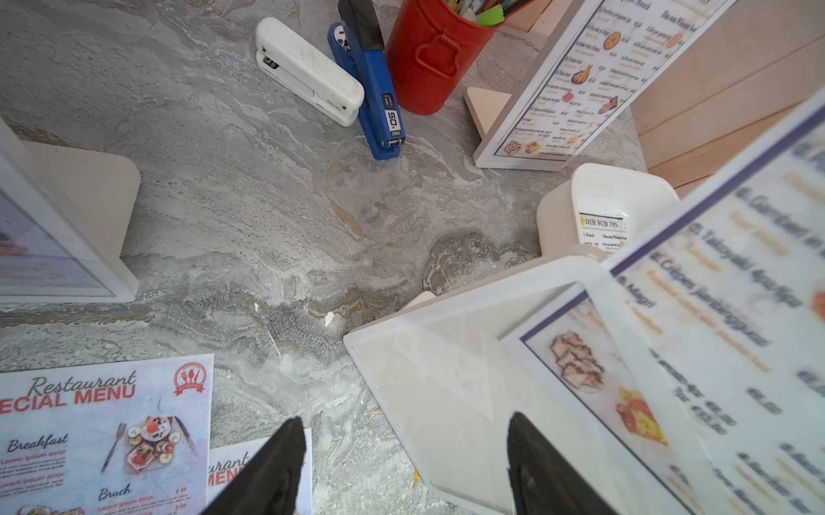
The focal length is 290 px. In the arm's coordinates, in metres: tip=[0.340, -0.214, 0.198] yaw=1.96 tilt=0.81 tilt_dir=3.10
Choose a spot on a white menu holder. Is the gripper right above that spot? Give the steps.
White menu holder: at (75, 185)
Going straight down, the gripper lands at: (324, 373)
Offset right in the image ≈ -0.185 m
Offset up in the image ≈ 0.129 m
Image right, in the arm's axes = (cos(yaw), sin(yaw)) = (cos(1.96), sin(1.96)) = (-0.379, 0.925)
Image up, in the arm's axes = (-sin(yaw), cos(yaw)) = (-0.925, -0.379)
Move = offset right × image right + offset up × image up = -0.185 × (-0.379, 0.925) + 0.129 × (-0.925, -0.379) = (-0.049, -0.220) m
Target = tip + move = (0.340, -0.214) + (-0.049, -0.220) = (0.291, -0.434) m
Length of the move = √((-0.049)² + (-0.220)²) = 0.225 m
Lined up (within 0.02 m)? 0.225 ≥ 0.02, so no
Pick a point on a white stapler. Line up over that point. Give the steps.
White stapler: at (288, 58)
Going straight down, the gripper lands at: (324, 373)
Offset right in the image ≈ -0.054 m
Offset up in the image ≈ 0.256 m
Image right, in the arm's axes = (cos(yaw), sin(yaw)) = (cos(1.96), sin(1.96)) = (-0.379, 0.925)
Image up, in the arm's axes = (-sin(yaw), cos(yaw)) = (-0.925, -0.379)
Move = offset right × image right + offset up × image up = -0.054 × (-0.379, 0.925) + 0.256 × (-0.925, -0.379) = (-0.216, -0.147) m
Target = tip + move = (0.340, -0.214) + (-0.216, -0.147) = (0.124, -0.361) m
Length of the move = √((-0.216)² + (-0.147)²) = 0.261 m
Lined up already (within 0.02 m)? 0.261 ≥ 0.02, so no
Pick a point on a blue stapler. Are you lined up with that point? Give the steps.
Blue stapler: at (356, 41)
Going straight down, the gripper lands at: (324, 373)
Offset right in the image ≈ 0.005 m
Offset up in the image ≈ 0.289 m
Image right, in the arm's axes = (cos(yaw), sin(yaw)) = (cos(1.96), sin(1.96)) = (-0.379, 0.925)
Image up, in the arm's axes = (-sin(yaw), cos(yaw)) = (-0.925, -0.379)
Move = offset right × image right + offset up × image up = 0.005 × (-0.379, 0.925) + 0.289 × (-0.925, -0.379) = (-0.269, -0.105) m
Target = tip + move = (0.340, -0.214) + (-0.269, -0.105) = (0.071, -0.319) m
Length of the move = √((-0.269)² + (-0.105)²) = 0.289 m
Lined up (within 0.02 m)? 0.289 ≥ 0.02, so no
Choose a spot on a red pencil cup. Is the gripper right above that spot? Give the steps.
Red pencil cup: at (436, 43)
Going straight down, the gripper lands at: (324, 373)
Offset right in the image ≈ 0.069 m
Offset up in the image ≈ 0.271 m
Image right, in the arm's axes = (cos(yaw), sin(yaw)) = (cos(1.96), sin(1.96)) = (-0.379, 0.925)
Image up, in the arm's axes = (-sin(yaw), cos(yaw)) = (-0.925, -0.379)
Move = offset right × image right + offset up × image up = 0.069 × (-0.379, 0.925) + 0.271 × (-0.925, -0.379) = (-0.277, -0.039) m
Target = tip + move = (0.340, -0.214) + (-0.277, -0.039) = (0.063, -0.253) m
Length of the move = √((-0.277)² + (-0.039)²) = 0.280 m
Lined up (within 0.02 m)? 0.280 ≥ 0.02, so no
